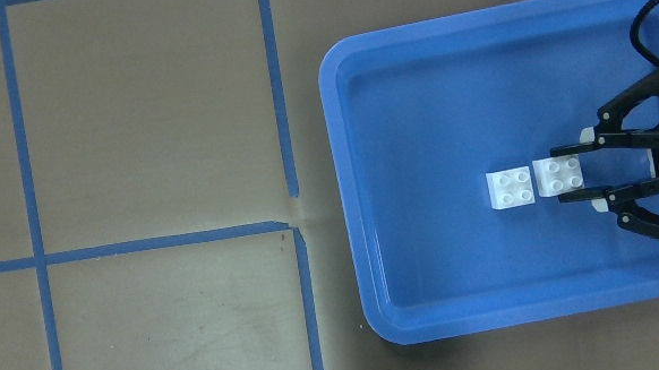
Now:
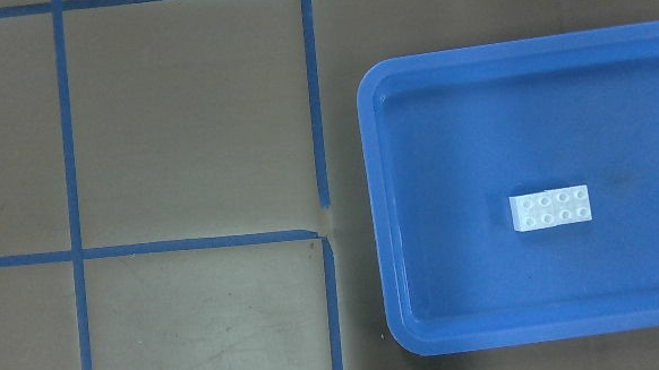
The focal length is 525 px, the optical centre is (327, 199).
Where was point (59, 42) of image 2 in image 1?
[5, 39]
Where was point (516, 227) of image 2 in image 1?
[494, 206]
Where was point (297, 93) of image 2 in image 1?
[257, 78]
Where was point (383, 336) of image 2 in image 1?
[361, 326]
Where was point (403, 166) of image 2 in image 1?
[373, 149]
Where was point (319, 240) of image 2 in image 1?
[291, 231]
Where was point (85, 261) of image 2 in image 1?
[49, 267]
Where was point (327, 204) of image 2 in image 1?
[296, 193]
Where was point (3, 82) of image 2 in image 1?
out of view
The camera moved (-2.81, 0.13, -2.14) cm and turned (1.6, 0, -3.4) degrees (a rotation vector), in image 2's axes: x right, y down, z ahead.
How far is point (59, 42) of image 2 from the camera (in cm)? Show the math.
Match in image 1: (5, 39)
Lens distortion: small
With the camera's turn undone = (5, 39) rotated by (-1.6, 0, 3.4) degrees = (17, 36)
Parallax in x = 17 − 59 = -42 px
Pixels from centre = 17 − 327 = -310 px
Depth = (focal length × move right − pixels from centre × move ahead) / parallax = (525 × (-2.81) − (-310) × (-2.14)) / (-42) = (-1475.25 − 663.4) / (-42) = -2138.65 / (-42) = 50.9 cm
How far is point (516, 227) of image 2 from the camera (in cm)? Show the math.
Match in image 1: (494, 206)
Lens distortion: small
With the camera's turn undone = (494, 206) rotated by (-1.6, 0, 3.4) degrees = (493, 231)
Parallax in x = 493 − 516 = -23 px
Pixels from centre = 493 − 327 = 166 px
Depth = (focal length × move right − pixels from centre × move ahead) / parallax = (525 × (-2.81) − 166 × (-2.14)) / (-23) = (-1475.25 − (-355.24)) / (-23) = -1120.01 / (-23) = 48.7 cm
